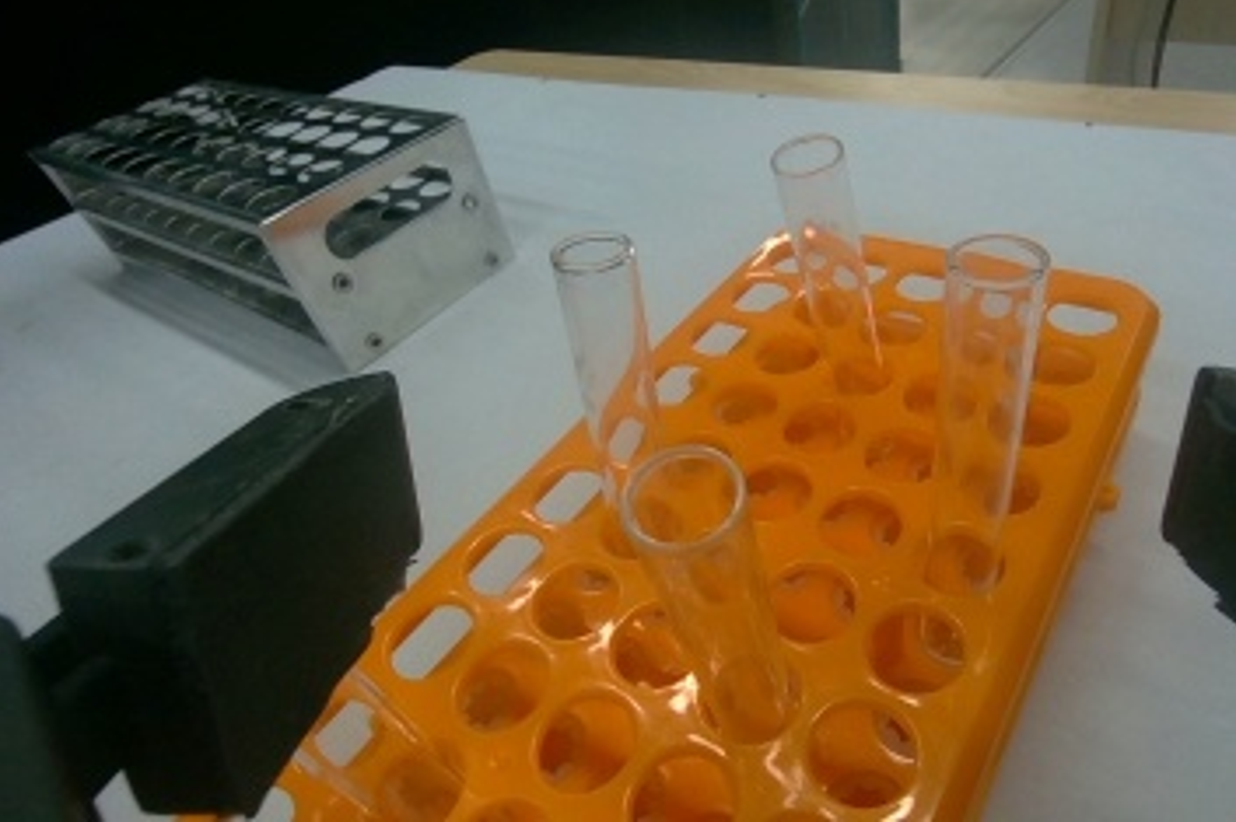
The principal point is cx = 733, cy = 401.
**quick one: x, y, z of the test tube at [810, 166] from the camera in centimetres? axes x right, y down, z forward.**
1.6, -4.9, 15.9

